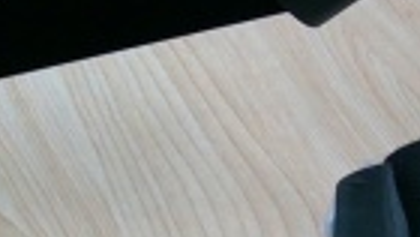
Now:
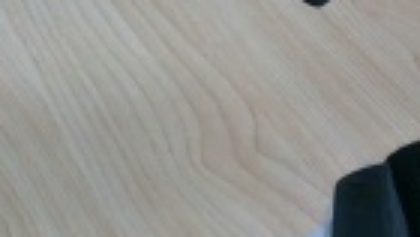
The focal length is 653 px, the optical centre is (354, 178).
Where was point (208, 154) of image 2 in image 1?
out of view
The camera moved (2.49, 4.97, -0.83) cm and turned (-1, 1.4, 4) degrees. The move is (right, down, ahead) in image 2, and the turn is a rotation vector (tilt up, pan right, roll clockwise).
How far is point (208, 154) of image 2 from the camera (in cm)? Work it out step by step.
Same point in image 1: out of view, so can't triangulate
Estimated depth ≈ 29.8 cm
